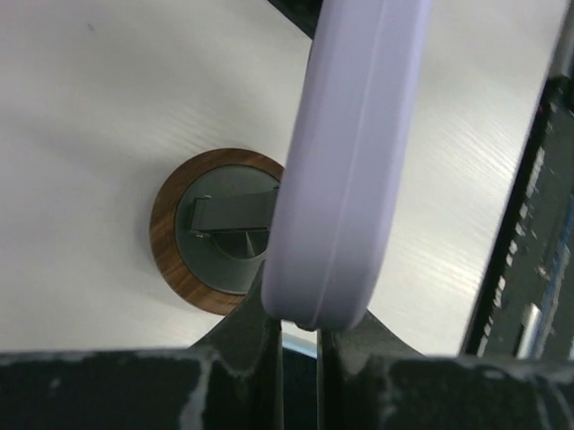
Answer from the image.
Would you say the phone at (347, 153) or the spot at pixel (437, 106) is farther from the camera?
The spot at pixel (437, 106).
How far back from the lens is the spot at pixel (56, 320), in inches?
8.7 inches.
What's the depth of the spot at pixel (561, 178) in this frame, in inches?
15.0 inches.
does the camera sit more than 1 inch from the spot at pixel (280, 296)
Yep.
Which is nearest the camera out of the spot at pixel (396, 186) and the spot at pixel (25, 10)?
The spot at pixel (396, 186).
